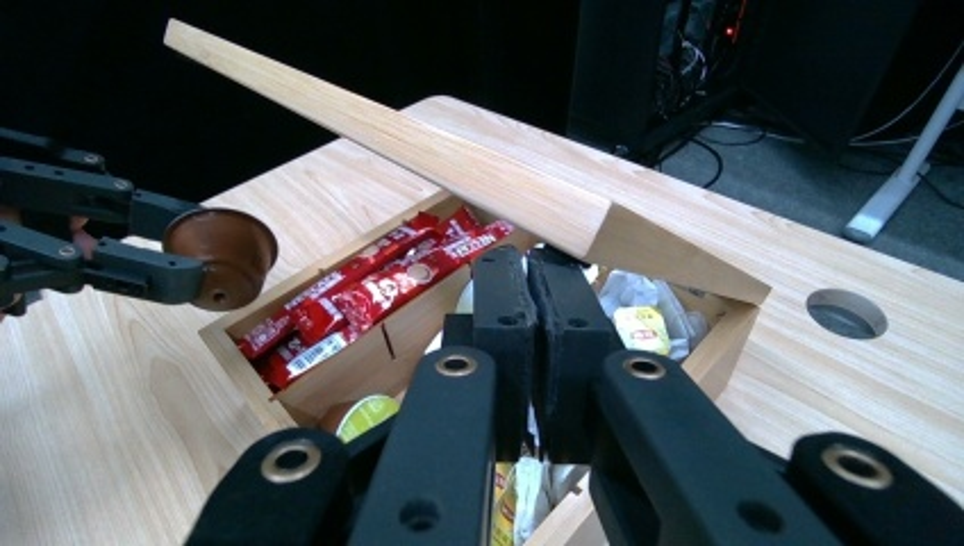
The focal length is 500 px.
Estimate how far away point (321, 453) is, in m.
0.056
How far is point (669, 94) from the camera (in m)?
1.642
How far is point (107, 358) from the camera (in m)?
0.385
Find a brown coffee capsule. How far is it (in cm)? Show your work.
Pixel: (219, 235)
Edge pixels: (202, 210), (250, 300)
Apparent size = sqrt((250 - 202)**2 + (300 - 210)**2) = 102 px
Physical size ~ 4.9 cm
Distance = focal length * physical size / apparent size = 500 * 4.9 / 102 = 24.0 cm
